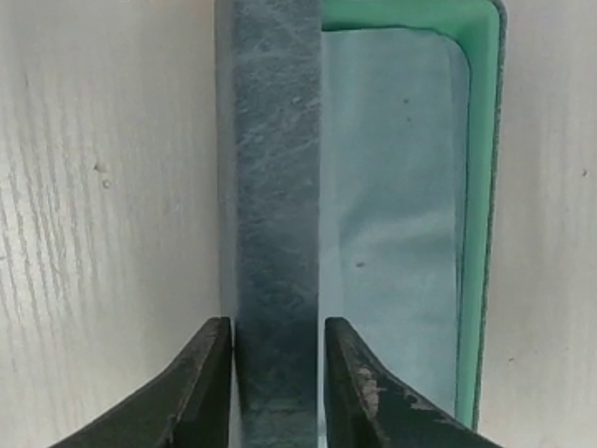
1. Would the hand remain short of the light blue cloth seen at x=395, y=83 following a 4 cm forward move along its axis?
Yes.
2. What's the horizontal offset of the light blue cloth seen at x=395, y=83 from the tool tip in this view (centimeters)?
For the fingers to line up with the light blue cloth seen at x=395, y=83, the hand should shift 3.8 cm to the right.
